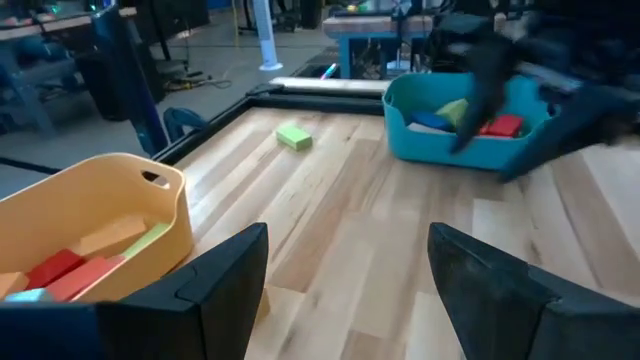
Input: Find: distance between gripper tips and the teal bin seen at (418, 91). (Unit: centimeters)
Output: It's 44.0 cm.
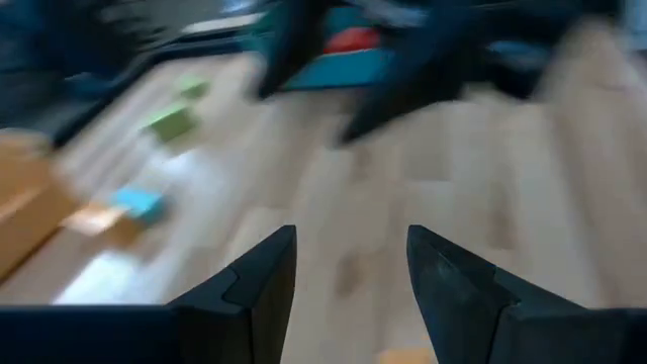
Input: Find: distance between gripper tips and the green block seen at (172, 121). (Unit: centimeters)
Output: It's 39.5 cm.
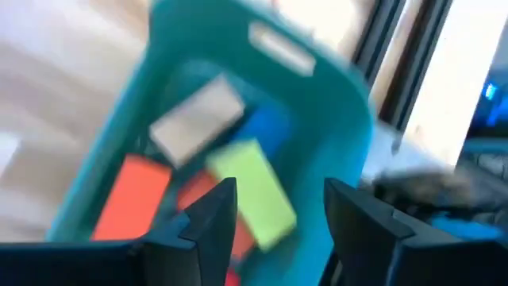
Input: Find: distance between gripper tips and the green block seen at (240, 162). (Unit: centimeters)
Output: It's 7.4 cm.
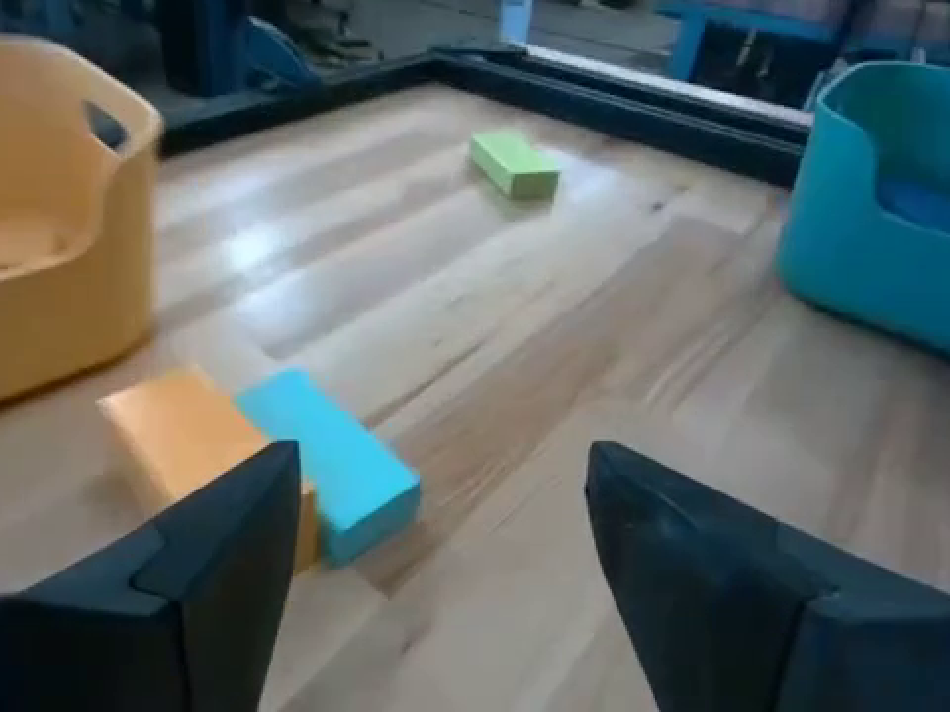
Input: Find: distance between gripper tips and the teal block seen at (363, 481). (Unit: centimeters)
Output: It's 6.7 cm.
